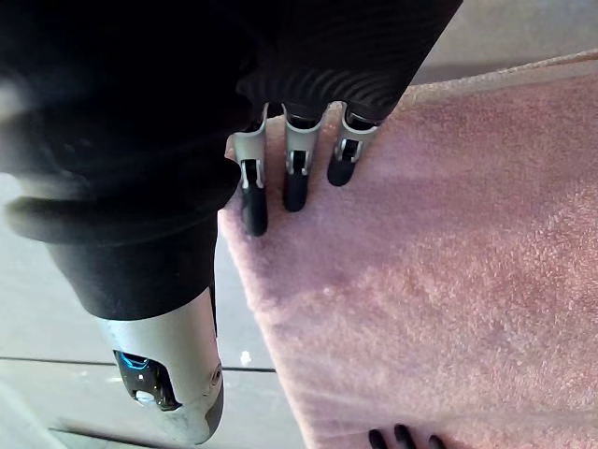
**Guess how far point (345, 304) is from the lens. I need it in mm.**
It's about 212 mm away.

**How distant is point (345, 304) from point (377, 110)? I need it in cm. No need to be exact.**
Straight line: 15 cm.

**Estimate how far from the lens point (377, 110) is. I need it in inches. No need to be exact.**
The camera is 4 in from point (377, 110).

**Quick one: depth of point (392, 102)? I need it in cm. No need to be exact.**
9 cm.

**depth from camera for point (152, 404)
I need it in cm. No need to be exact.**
Close to 8 cm.

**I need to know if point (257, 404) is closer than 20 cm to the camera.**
nope

